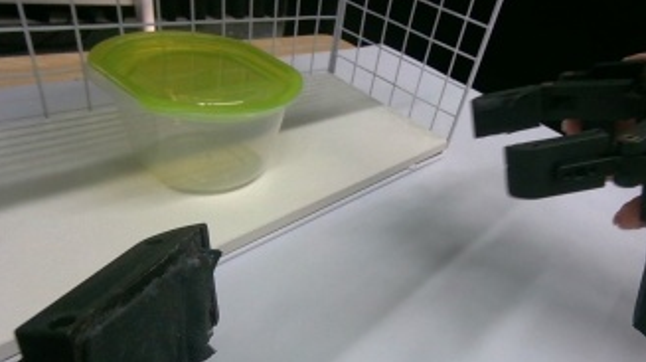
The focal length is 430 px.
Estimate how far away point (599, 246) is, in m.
0.346
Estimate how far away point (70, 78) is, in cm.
32.4
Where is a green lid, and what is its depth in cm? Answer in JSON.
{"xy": [200, 74], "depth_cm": 26.3}
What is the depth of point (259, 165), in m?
0.266
